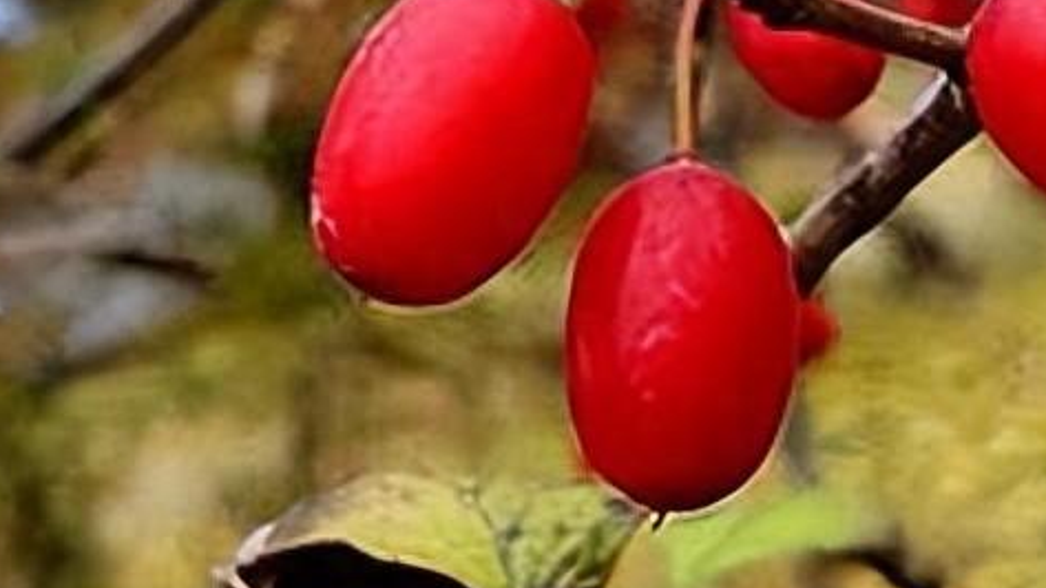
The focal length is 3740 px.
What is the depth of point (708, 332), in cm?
16.0
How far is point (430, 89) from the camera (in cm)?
16.1
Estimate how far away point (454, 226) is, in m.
0.16
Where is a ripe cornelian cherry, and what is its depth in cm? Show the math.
Position in the image: (682, 337)
Opposite edges: (673, 511), (688, 158)
Span in pixels = √((688 − 673)² + (511 − 158)²) = 353 px
Actual span ≈ 1.5 cm
Distance from the camera = focal length × actual span / span in pixels = 3740 × 1.5 / 353 = 15.9 cm
